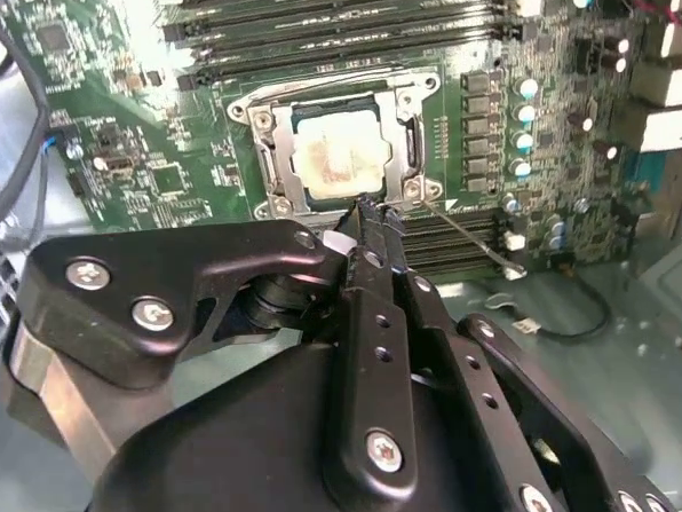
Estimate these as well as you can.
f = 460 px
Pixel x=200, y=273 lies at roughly 8.4 centimetres from the camera.
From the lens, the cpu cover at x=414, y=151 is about 23.0 centimetres away.
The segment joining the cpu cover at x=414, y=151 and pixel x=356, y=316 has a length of 15.8 centimetres.
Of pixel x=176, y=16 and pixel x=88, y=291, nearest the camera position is pixel x=88, y=291.
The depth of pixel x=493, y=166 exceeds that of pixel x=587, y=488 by 15.4 centimetres.
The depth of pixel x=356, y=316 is 8.9 centimetres.
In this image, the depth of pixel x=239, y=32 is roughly 20.0 centimetres.
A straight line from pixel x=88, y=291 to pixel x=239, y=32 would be 17.0 centimetres long.
